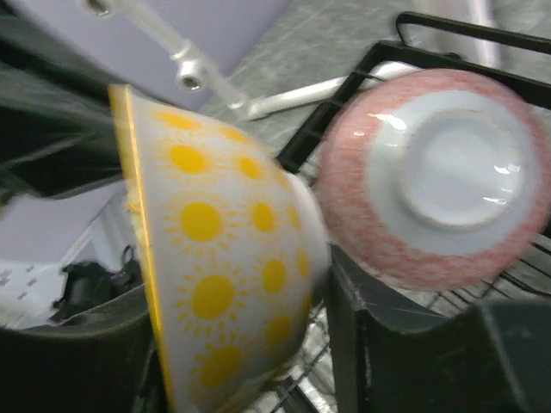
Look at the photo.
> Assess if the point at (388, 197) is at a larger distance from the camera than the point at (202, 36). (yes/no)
no
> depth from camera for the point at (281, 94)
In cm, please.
Depth: 61.0 centimeters.
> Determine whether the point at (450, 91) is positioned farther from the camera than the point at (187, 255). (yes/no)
yes
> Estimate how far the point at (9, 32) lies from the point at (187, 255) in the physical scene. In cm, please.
Around 11.8 centimeters.
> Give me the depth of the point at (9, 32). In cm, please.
13.3 centimeters or so.
